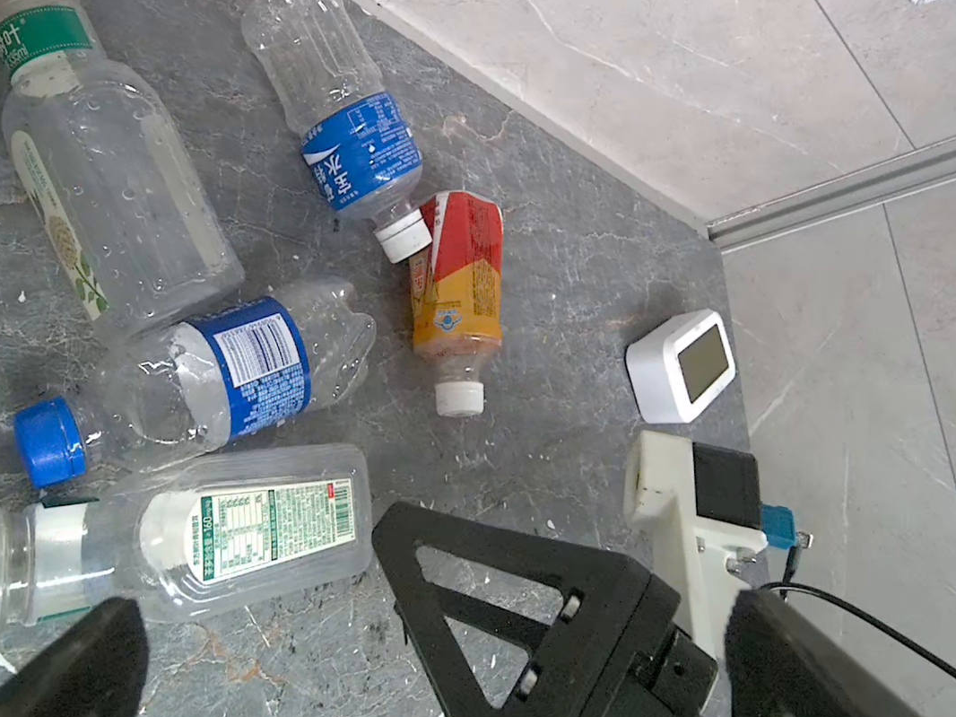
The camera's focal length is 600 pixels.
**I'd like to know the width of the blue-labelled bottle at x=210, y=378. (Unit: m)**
around 0.052 m

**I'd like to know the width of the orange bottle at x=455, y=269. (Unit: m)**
around 0.057 m

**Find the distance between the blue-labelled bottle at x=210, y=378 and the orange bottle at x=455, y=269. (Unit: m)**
around 0.171 m

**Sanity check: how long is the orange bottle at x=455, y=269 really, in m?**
around 0.134 m

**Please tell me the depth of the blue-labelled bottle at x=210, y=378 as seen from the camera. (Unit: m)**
around 0.256 m

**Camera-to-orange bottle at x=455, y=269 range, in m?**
around 0.380 m

